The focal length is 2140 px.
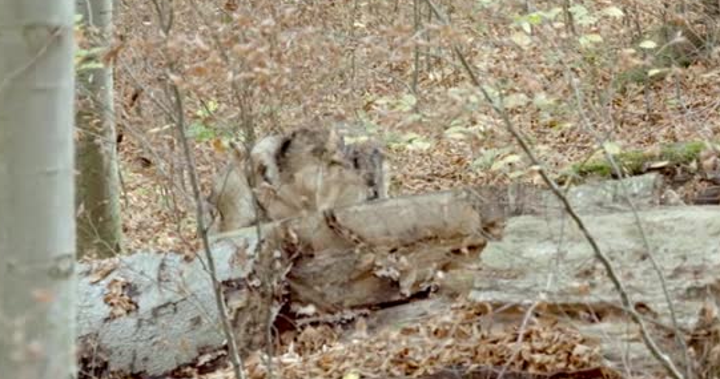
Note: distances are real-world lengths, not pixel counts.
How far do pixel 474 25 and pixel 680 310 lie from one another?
35.2 ft

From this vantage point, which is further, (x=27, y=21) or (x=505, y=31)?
(x=505, y=31)

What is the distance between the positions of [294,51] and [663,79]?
10922 mm

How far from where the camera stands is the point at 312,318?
1223cm

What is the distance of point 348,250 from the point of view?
493 inches

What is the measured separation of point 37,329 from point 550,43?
5708 mm

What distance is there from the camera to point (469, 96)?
29.6 ft

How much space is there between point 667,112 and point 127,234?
5257 millimetres

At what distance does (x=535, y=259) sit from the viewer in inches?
406

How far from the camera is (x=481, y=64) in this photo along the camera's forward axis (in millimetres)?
15781

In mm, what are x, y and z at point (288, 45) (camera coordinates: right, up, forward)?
(-363, 726, 10839)

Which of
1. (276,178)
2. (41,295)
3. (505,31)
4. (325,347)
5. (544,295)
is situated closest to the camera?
(41,295)

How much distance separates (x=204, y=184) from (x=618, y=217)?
26.1 ft

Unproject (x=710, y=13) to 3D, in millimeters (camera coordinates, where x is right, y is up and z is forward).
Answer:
(3273, 1643, 20042)

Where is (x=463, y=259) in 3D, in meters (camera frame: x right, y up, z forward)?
(0.59, -0.40, 12.09)

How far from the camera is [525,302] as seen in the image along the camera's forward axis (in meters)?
9.58

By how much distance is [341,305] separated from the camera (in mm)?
12467

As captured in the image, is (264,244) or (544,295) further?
(264,244)

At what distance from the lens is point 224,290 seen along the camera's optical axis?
12040 mm

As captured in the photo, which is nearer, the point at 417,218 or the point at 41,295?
the point at 41,295

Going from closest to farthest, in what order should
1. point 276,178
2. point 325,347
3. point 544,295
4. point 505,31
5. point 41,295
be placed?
point 41,295 < point 544,295 < point 325,347 < point 276,178 < point 505,31

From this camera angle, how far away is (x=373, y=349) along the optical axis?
10.6 meters

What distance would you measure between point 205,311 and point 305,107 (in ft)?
4.89
